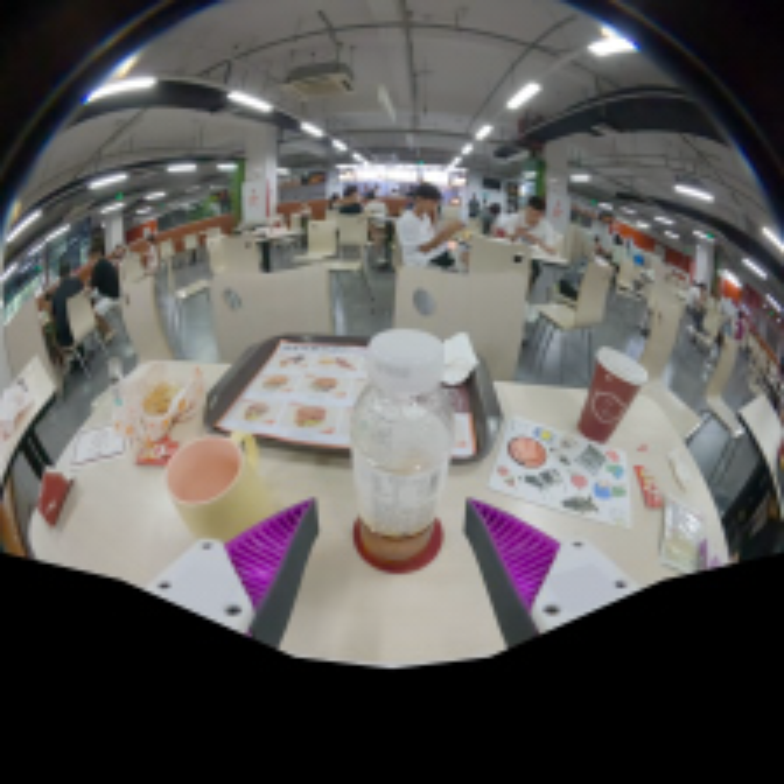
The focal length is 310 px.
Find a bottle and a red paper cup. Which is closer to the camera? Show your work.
Bottle: pixel (404, 421), depth: about 16.1 cm
Red paper cup: pixel (617, 379), depth: about 32.6 cm
Depths: 16.1 < 32.6
Answer: bottle
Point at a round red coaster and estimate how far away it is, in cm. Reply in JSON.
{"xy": [435, 540], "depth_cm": 27.5}
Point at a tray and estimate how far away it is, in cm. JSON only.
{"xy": [484, 407], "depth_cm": 40.7}
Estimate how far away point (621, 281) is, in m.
3.514
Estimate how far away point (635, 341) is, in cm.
296.4
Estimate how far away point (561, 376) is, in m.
2.182
